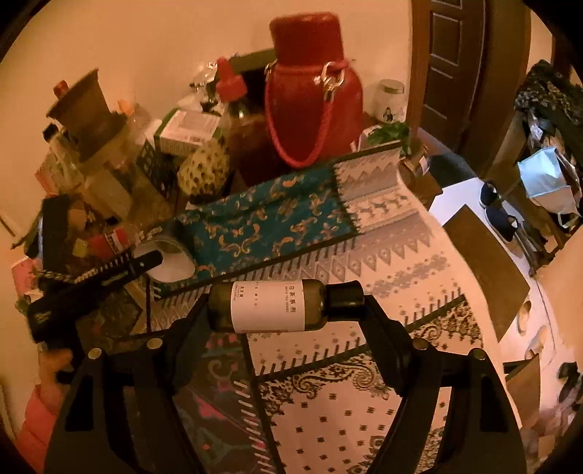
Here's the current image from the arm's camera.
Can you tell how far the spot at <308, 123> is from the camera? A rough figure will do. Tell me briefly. The spot at <308, 123> is at a depth of 8 inches.
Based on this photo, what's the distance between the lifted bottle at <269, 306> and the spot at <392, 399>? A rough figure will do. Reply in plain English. Straight-line distance, the lifted bottle at <269, 306> to the spot at <392, 399>: 6 inches.
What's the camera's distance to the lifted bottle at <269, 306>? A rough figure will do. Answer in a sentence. The lifted bottle at <269, 306> has a depth from the camera of 4 inches.
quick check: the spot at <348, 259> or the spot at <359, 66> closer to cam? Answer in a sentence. In the depth comparison of the spot at <348, 259> and the spot at <359, 66>, the closer one is the spot at <348, 259>.
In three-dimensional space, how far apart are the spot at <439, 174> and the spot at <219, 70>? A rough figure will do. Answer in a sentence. From the spot at <439, 174> to the spot at <219, 70> it is 53 inches.
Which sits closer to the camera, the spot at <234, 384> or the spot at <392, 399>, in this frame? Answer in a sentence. Measured from the camera, the closer of the spot at <234, 384> and the spot at <392, 399> is the spot at <392, 399>.
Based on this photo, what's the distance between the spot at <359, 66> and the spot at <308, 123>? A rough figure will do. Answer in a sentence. Taking depth into account, the spot at <359, 66> and the spot at <308, 123> are 17 inches apart.
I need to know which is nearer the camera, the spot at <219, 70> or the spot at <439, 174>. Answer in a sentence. Depth-wise, of the spot at <219, 70> and the spot at <439, 174>, the nearer is the spot at <219, 70>.
